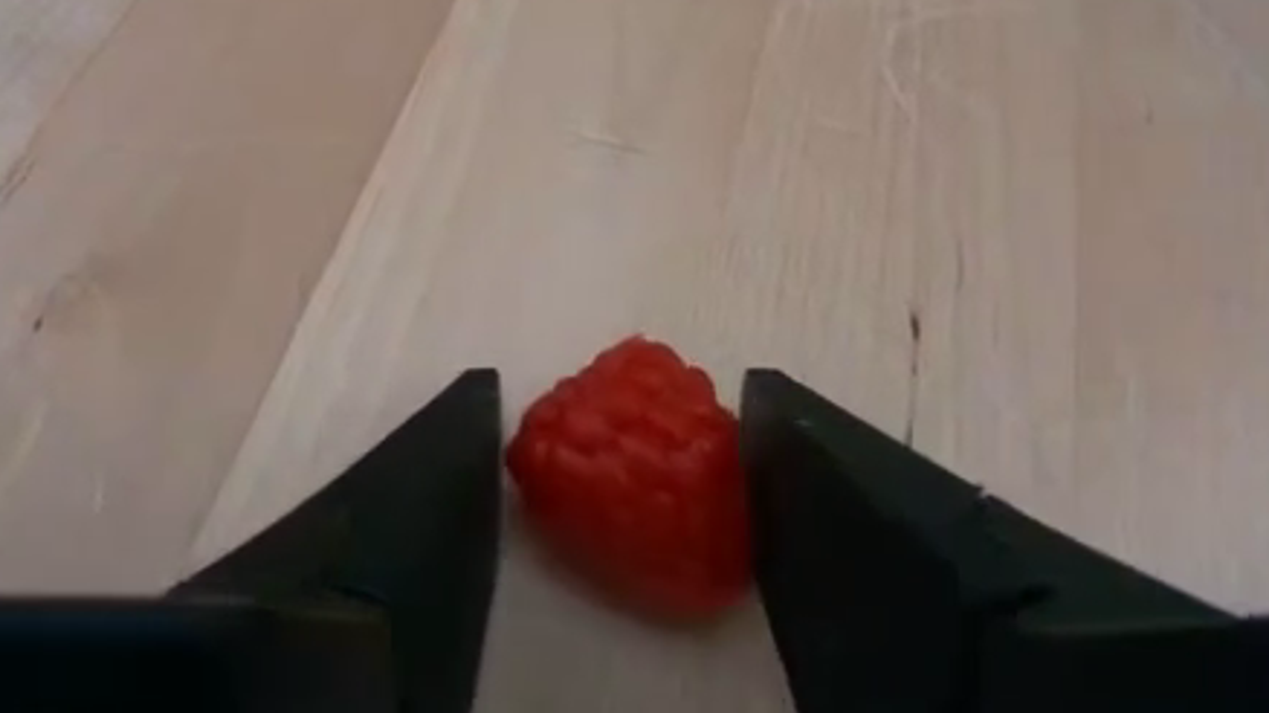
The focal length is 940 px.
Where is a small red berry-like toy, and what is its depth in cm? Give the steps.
Location: (627, 468)
Edge pixels: (576, 374), (715, 612)
Size in the image = sqrt((715 - 576)^2 + (612 - 374)^2) = 276 px
Physical size ≈ 2.5 cm
Distance = focal length * physical size / size in the image = 940 * 2.5 / 276 = 8.5 cm
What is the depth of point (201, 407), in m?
0.098
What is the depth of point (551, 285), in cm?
10.8
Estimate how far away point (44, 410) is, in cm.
10.0
